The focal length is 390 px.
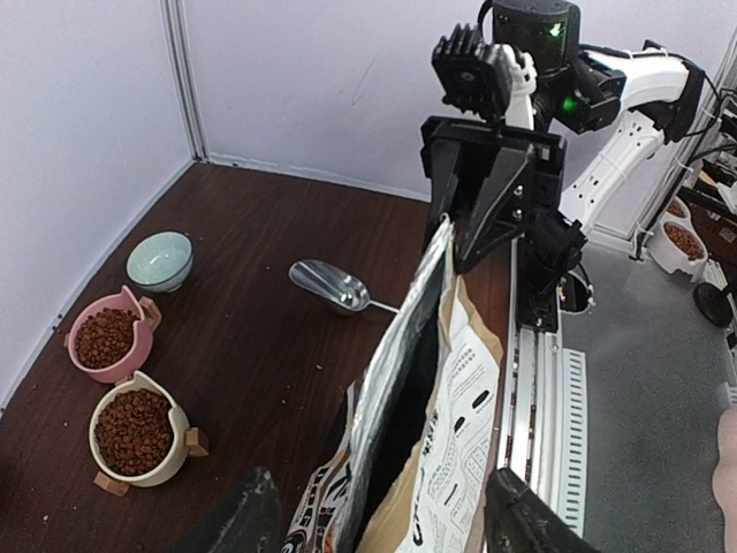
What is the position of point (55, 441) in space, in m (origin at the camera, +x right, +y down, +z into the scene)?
(-0.450, 0.213, 0.382)

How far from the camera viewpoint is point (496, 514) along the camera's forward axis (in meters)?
0.084

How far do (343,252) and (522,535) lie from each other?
58.4 cm

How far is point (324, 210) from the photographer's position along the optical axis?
27.59 inches

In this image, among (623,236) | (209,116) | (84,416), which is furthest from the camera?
(209,116)

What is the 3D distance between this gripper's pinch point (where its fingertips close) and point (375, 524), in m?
0.050

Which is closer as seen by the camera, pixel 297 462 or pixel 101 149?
pixel 297 462

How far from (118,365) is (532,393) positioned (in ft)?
1.824

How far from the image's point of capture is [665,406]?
0.477 m

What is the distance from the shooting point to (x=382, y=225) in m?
0.684

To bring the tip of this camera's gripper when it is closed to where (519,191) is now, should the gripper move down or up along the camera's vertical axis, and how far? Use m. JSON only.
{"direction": "up", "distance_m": 0.115}

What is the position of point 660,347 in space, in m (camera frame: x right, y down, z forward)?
(0.489, 0.101, 0.547)

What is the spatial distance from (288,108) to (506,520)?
31.40 inches

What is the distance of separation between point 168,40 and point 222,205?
0.383 metres

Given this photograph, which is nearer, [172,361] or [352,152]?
[172,361]

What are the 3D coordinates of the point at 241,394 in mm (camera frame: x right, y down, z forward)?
(-177, 136, 466)

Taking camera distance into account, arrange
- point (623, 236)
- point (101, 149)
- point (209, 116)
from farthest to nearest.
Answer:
point (209, 116) → point (623, 236) → point (101, 149)

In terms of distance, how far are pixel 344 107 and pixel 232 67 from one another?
25.6 cm

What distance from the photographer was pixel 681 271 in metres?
0.671

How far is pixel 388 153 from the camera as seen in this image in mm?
748

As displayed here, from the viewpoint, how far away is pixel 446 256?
0.684 ft

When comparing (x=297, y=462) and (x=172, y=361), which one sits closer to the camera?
(x=297, y=462)

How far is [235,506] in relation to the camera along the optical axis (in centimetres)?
7.0

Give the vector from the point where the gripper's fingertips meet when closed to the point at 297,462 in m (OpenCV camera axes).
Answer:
(-0.096, 0.150, 0.325)

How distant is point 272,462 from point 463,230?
1.165 feet

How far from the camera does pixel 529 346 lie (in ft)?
1.779

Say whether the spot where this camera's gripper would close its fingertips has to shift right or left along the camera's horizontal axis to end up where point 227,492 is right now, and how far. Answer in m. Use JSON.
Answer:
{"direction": "left", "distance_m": 0.177}
